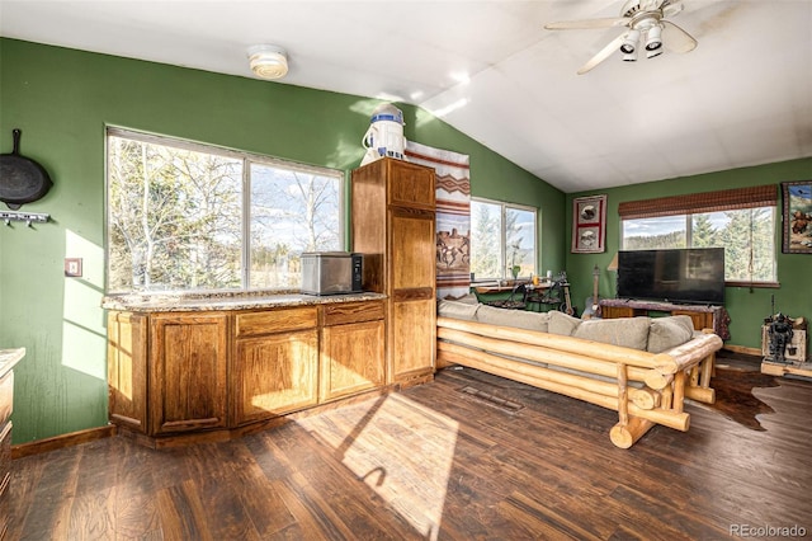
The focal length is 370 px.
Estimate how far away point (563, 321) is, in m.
3.008
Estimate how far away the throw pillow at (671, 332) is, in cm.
261.3
